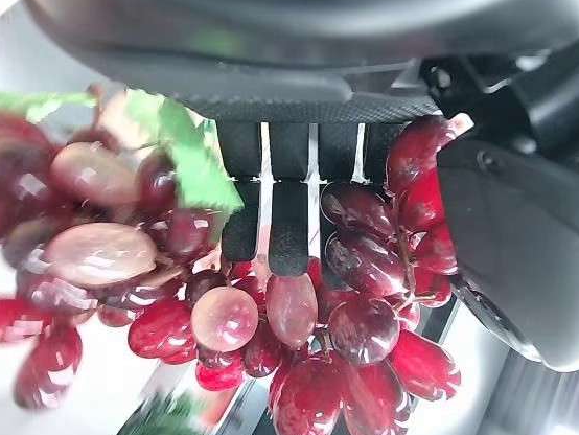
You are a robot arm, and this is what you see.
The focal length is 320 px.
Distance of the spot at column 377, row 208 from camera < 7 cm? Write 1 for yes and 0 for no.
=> 0
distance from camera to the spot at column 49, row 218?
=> 10.0 cm
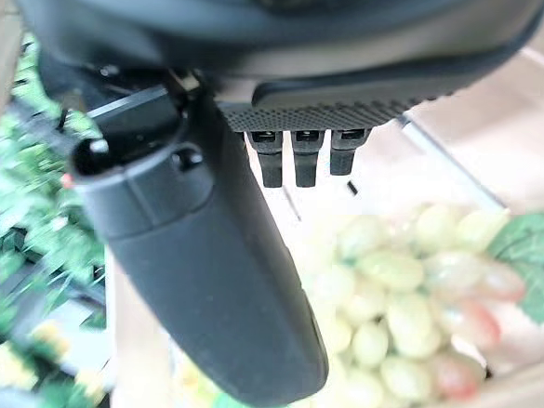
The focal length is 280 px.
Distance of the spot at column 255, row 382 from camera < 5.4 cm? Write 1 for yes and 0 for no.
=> 0
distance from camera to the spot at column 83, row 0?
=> 4.1 cm
